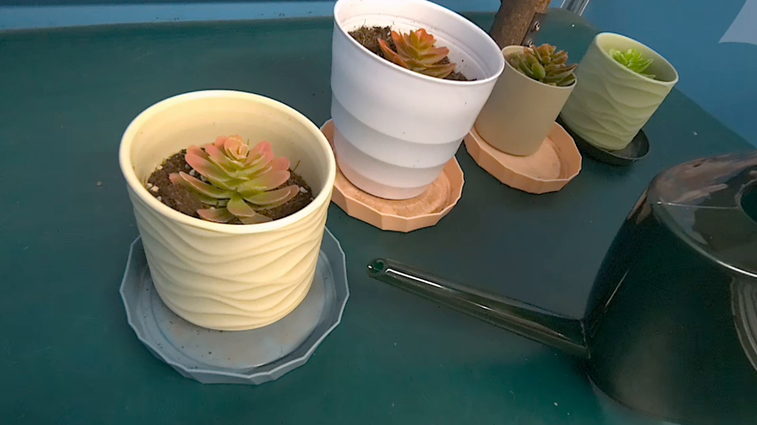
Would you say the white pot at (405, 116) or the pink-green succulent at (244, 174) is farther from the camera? The white pot is the farther one.
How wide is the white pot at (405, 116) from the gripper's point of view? That'd be about 10.8 centimeters.
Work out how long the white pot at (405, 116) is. 15.4 centimeters end to end.
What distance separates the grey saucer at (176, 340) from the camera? Close to 24.9 centimeters.
